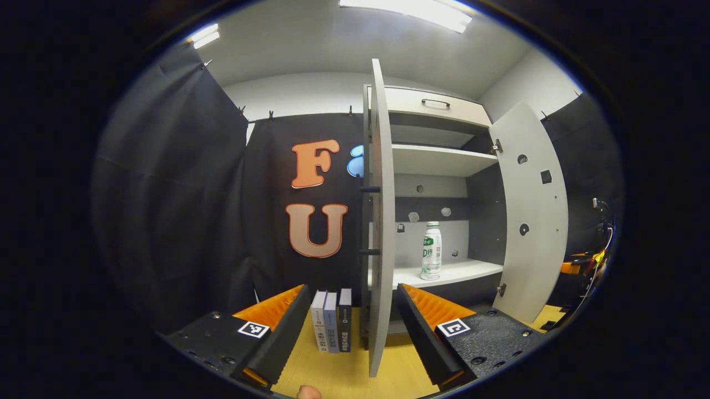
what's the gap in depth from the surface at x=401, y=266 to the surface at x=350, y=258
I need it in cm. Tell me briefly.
Just about 13.7cm.
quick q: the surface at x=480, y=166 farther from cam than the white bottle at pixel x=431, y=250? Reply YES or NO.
YES
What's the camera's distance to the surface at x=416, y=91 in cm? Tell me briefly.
Estimated at 54.2cm.
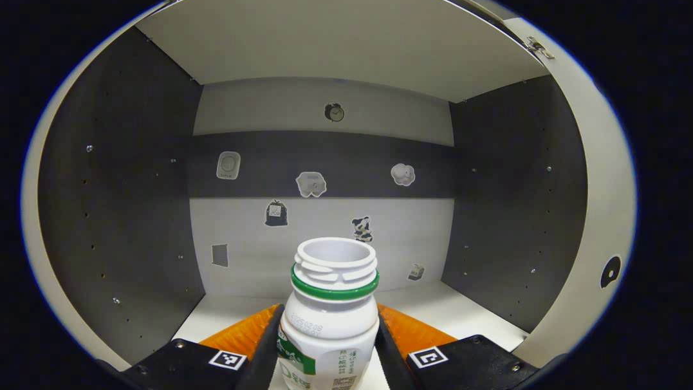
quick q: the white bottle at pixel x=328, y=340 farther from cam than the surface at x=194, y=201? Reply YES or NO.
NO
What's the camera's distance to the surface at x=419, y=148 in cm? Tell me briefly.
Estimated at 36.4cm.
